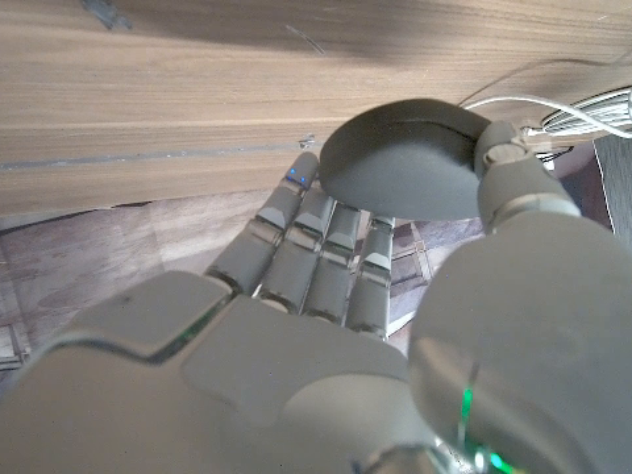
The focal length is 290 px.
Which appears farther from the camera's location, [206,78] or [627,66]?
[627,66]

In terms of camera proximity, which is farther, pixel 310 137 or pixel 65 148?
pixel 310 137

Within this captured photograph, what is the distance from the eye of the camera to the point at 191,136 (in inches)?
12.18

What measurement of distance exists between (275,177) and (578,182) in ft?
3.27

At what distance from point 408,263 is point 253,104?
53.2cm

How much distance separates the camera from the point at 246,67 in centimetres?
20.9

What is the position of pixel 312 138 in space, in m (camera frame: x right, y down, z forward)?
(-0.002, -0.113, 0.374)

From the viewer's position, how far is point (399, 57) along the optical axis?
22.1 cm

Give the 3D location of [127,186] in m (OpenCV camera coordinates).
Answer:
(-0.270, -0.067, 0.452)

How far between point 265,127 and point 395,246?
0.46m

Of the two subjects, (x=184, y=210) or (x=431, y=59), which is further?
(x=184, y=210)

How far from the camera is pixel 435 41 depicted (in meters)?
0.21

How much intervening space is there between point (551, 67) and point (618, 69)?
0.11 m

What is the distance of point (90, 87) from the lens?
208 millimetres

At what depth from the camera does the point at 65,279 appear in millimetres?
554

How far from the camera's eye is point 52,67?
0.605 ft

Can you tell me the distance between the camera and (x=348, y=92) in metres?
0.27

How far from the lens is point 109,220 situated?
0.57 metres

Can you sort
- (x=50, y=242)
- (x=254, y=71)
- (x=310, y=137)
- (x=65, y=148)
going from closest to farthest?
(x=254, y=71)
(x=65, y=148)
(x=310, y=137)
(x=50, y=242)

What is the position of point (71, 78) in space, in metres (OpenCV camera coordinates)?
(-0.148, -0.089, 0.196)

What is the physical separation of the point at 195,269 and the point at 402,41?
51.8cm

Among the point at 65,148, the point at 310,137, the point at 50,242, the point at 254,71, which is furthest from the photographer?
the point at 50,242

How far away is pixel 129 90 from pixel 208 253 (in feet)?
1.34
